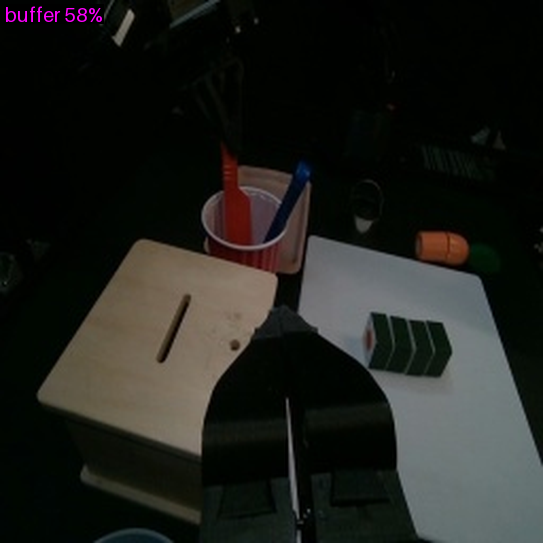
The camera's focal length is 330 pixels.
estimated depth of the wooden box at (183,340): 0.267 m
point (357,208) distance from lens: 0.593 m
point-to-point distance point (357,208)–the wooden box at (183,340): 0.419 m
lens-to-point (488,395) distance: 0.397 m
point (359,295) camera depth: 0.478 m
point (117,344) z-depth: 0.261 m
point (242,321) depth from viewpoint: 0.283 m
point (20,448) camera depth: 0.318 m
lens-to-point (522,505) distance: 0.322 m
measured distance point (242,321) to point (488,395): 0.323 m
